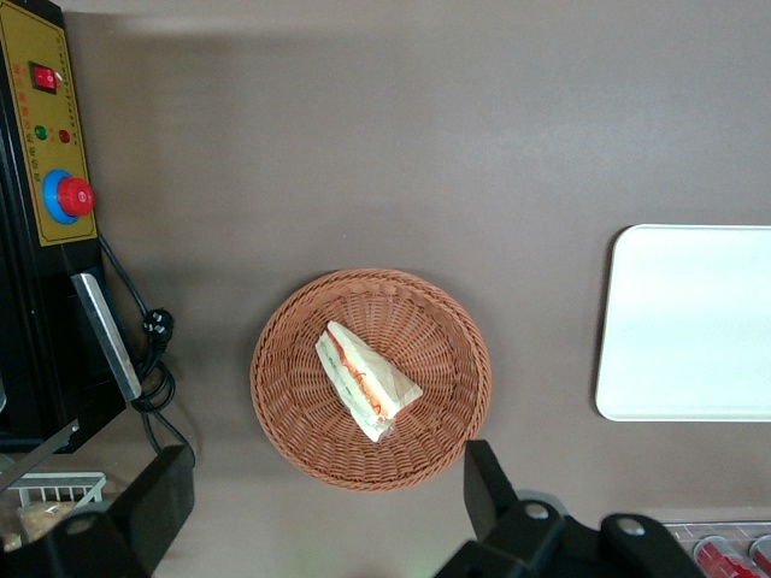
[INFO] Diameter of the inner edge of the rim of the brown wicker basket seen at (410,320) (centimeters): 27.4
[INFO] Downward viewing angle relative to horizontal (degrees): 78
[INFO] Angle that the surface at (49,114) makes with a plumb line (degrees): 0
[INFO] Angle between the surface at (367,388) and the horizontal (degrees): 45
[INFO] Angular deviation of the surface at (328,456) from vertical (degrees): 36
